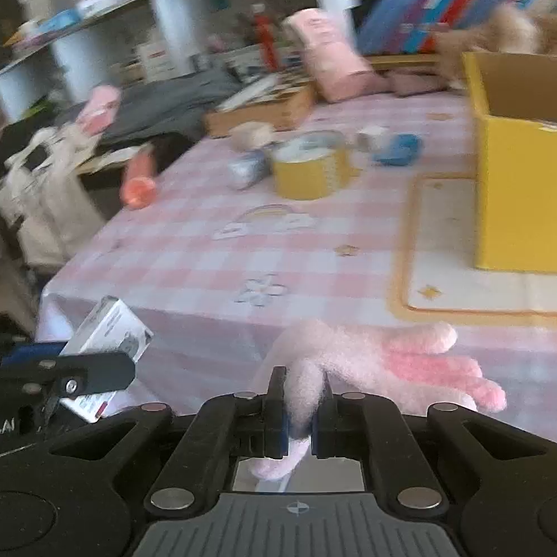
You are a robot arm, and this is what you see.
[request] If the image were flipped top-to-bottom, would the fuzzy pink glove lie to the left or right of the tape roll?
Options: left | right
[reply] right
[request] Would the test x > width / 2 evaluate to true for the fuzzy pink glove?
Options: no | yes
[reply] yes
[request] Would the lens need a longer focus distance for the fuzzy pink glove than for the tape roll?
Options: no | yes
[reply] no
